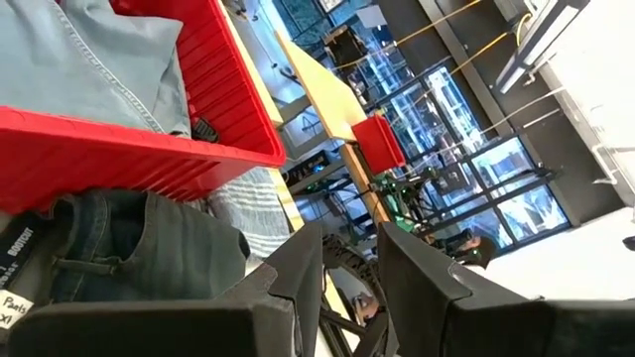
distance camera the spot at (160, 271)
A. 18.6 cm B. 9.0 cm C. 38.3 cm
C.
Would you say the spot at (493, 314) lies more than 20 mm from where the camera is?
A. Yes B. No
A.
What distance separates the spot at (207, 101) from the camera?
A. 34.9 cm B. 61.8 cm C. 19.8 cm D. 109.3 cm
B.
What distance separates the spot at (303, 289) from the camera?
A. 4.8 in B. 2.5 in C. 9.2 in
B.
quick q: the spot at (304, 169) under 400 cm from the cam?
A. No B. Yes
B.
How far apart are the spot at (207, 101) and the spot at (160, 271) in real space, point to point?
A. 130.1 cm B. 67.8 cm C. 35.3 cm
C.
